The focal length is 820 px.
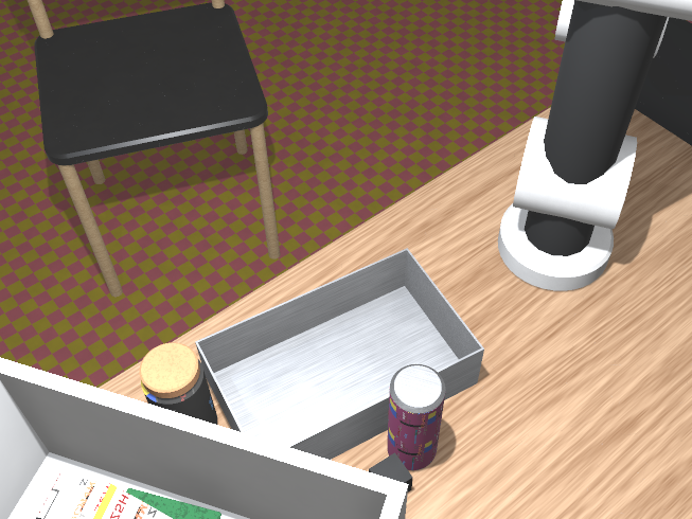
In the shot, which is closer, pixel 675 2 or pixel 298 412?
pixel 675 2

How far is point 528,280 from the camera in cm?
100.7

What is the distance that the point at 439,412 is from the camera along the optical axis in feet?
2.57

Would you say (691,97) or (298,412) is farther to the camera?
(691,97)

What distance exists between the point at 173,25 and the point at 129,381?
44.20 inches

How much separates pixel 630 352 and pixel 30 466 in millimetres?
669

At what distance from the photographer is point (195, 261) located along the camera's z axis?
79.22 inches

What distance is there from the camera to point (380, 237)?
1.07 meters

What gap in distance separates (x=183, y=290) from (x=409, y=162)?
69.4 cm

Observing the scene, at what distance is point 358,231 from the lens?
3.522 ft

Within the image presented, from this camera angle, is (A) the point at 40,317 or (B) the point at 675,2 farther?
(A) the point at 40,317

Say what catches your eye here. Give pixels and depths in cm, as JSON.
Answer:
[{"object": "bin", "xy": [337, 357], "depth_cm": 95.1}, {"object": "jar", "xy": [177, 381], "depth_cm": 79.5}, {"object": "can", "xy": [414, 415], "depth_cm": 76.7}]

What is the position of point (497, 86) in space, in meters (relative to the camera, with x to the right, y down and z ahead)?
(0.445, -0.509, 2.399)

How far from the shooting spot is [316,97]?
7.805 feet

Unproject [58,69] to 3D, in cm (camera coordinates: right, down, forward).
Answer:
(-60.3, -40.0, 175.1)

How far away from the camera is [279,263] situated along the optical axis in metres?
2.00

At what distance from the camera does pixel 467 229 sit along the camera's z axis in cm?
107.2
